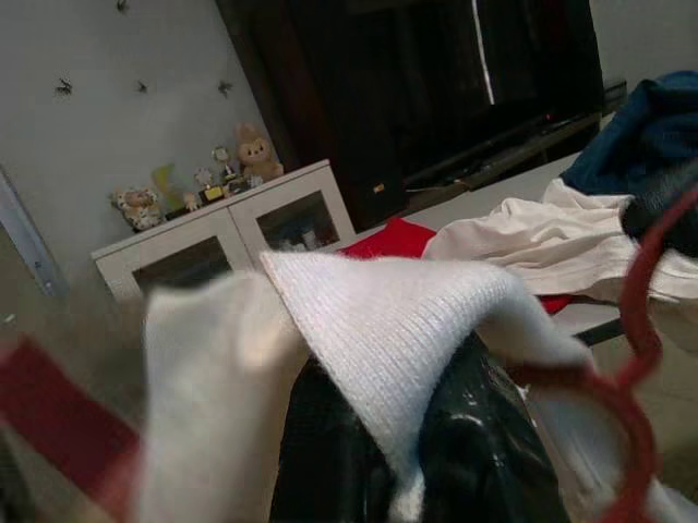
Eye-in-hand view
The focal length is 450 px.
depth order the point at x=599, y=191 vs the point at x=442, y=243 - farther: The point at x=599, y=191.
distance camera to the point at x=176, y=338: 0.11 m.
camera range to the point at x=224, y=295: 0.11 m.
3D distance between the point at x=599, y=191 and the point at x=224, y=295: 0.65 m.
